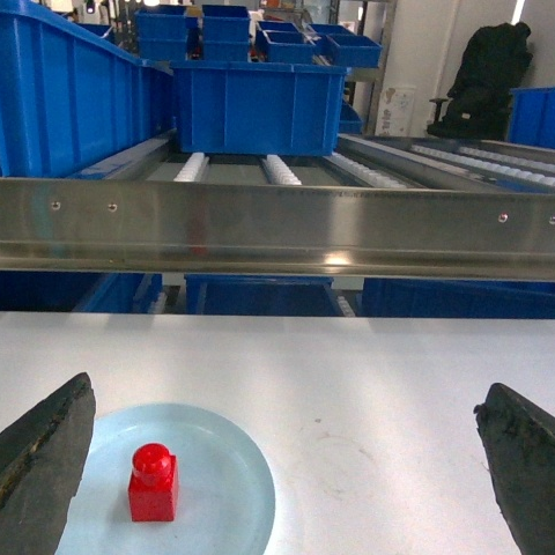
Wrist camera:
(1) how far away is the light blue plate from the camera in this shot
A rough figure will do.
Solution: 37 centimetres
(2) how far away is the blue crate at (219, 93) from the camera in this shot
A rough figure will do.
Solution: 90 centimetres
(3) how far away is the small red one-stud block from the camera in this shot
A rough figure will do.
Solution: 32 centimetres
(4) Looking at the picture, what's the actual width of the small red one-stud block? A rough figure will do.
Solution: 3 centimetres
